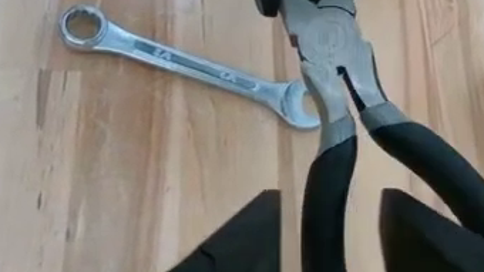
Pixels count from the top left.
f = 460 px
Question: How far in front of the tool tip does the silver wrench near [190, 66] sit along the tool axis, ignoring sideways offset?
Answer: 11.7 cm.

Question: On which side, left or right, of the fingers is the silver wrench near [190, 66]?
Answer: Left.

